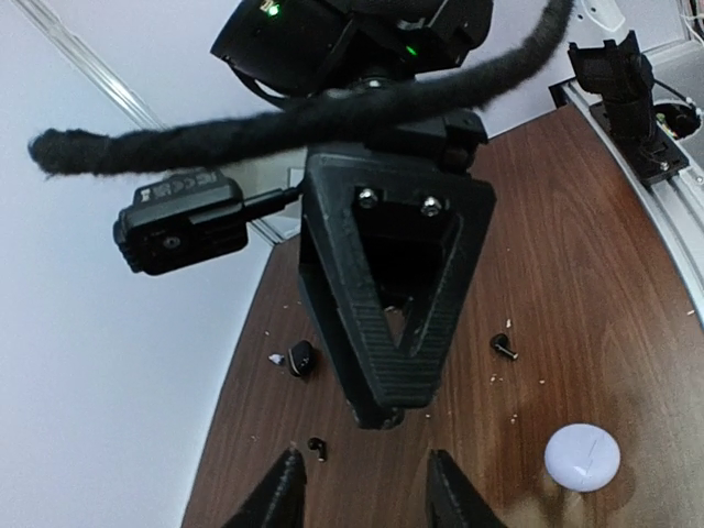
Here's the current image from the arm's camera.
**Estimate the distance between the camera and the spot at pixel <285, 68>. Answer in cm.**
16.0 centimetres

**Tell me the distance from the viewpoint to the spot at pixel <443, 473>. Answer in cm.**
7.7 centimetres

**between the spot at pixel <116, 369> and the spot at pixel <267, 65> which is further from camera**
the spot at pixel <116, 369>

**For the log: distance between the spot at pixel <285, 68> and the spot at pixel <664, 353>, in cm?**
34.2 centimetres

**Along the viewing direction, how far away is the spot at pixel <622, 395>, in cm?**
24.1 centimetres

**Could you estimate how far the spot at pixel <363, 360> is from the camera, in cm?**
10.3 centimetres

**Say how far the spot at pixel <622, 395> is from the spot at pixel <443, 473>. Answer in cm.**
25.8 centimetres

